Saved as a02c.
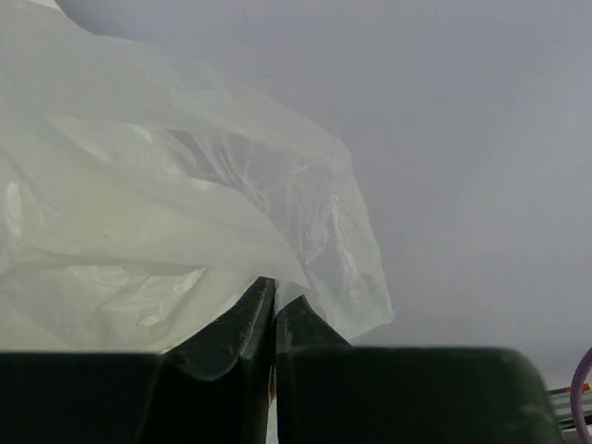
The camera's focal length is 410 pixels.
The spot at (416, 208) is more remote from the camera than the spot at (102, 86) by 12.3 centimeters.
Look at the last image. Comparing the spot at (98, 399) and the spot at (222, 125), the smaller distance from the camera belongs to the spot at (98, 399).
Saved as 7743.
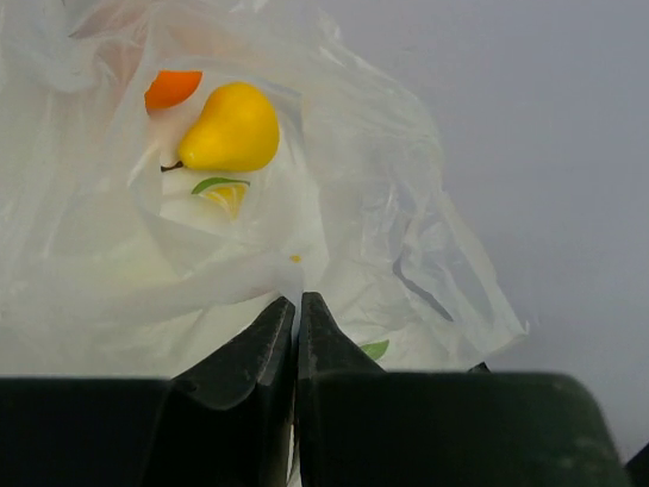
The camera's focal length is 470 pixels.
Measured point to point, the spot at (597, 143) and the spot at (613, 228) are 9.4 centimeters apart.
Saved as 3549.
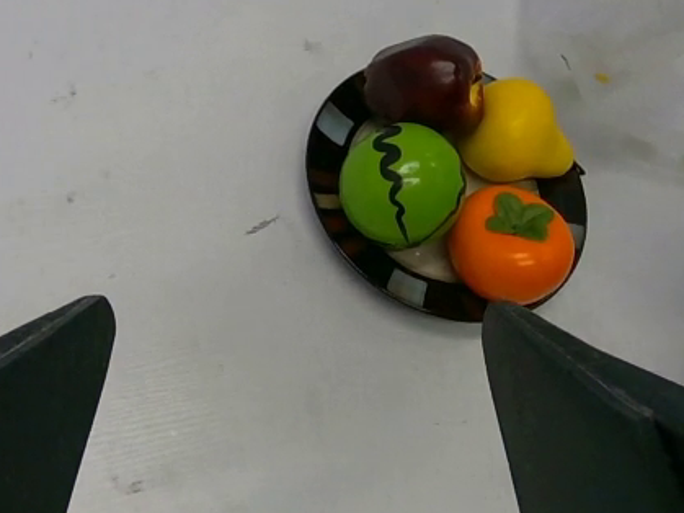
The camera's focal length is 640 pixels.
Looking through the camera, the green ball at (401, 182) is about 38.7 centimeters away.
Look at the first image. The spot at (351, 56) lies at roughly 45.3 centimeters from the camera.
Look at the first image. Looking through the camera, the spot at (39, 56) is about 40.5 centimeters away.
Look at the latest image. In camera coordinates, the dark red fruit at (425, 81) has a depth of 42.3 centimeters.
